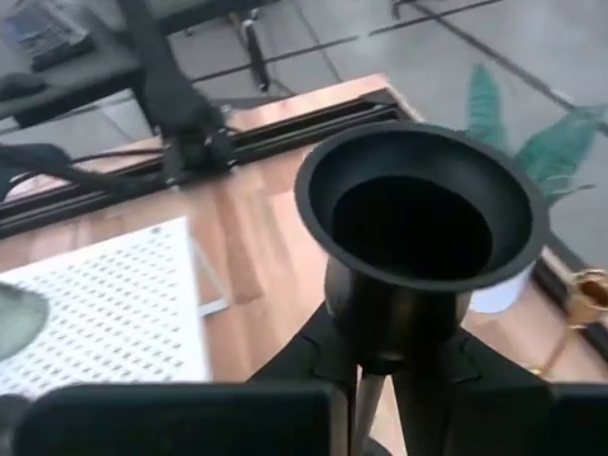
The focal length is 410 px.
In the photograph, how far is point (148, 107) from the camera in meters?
0.64

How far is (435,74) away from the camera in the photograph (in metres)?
2.64

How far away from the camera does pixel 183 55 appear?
326.4 cm

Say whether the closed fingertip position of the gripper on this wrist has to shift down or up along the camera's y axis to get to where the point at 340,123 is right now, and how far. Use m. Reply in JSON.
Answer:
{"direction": "up", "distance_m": 0.215}

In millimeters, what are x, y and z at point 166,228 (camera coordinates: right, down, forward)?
(-141, 1, 435)

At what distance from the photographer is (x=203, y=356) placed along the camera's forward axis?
1.071 feet

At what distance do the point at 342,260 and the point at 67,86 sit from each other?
1080 millimetres

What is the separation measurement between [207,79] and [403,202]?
3.12 metres

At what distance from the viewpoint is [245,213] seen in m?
0.66

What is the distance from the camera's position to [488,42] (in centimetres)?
281.7

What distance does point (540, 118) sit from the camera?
2.14 m

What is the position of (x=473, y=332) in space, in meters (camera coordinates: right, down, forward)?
(0.195, 0.120, 0.460)

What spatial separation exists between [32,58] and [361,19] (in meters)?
2.94

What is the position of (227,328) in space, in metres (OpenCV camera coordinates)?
(-0.095, 0.126, 0.522)

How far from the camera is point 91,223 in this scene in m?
0.71

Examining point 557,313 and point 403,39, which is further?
point 403,39

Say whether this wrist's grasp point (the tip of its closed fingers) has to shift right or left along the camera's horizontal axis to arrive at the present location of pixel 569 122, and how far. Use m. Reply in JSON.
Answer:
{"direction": "right", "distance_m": 0.219}

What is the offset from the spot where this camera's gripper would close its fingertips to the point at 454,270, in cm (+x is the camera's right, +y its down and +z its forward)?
(1.4, -1.0, -2.1)

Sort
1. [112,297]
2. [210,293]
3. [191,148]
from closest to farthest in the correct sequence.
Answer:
[112,297] → [210,293] → [191,148]

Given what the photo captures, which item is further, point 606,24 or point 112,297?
point 606,24

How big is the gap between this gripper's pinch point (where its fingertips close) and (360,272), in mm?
46

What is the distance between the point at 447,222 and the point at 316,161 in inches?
1.30

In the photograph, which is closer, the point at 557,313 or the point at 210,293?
the point at 557,313

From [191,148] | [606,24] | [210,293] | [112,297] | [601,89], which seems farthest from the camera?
[606,24]

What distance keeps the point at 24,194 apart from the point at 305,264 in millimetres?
565

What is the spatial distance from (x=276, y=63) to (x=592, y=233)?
235.2 centimetres

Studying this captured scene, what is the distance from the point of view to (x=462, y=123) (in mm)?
2220
